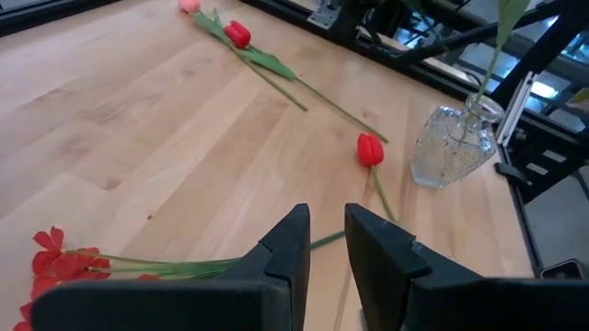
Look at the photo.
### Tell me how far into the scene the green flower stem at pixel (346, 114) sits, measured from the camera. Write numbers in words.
Nineteen inches

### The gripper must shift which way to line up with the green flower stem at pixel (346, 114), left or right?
Right

